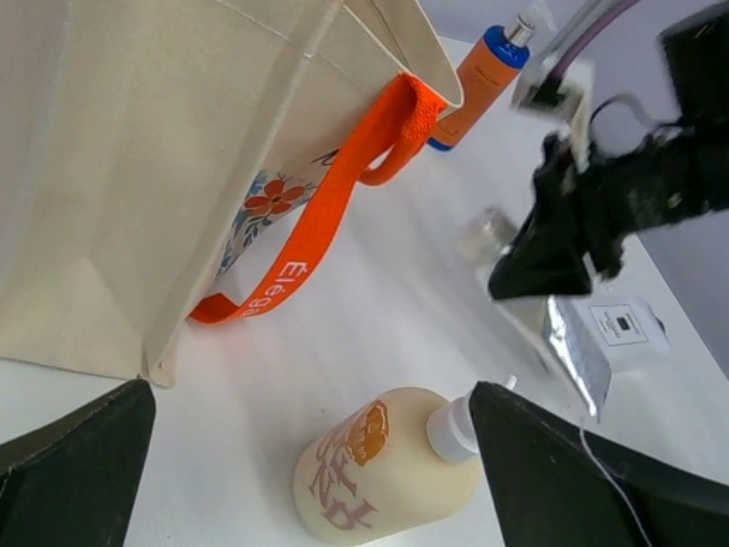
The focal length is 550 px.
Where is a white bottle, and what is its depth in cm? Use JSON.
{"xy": [399, 465], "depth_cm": 28.6}
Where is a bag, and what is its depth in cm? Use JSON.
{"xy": [116, 110], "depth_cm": 26.7}
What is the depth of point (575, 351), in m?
0.476
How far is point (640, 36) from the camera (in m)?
0.832
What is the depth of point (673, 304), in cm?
73.7
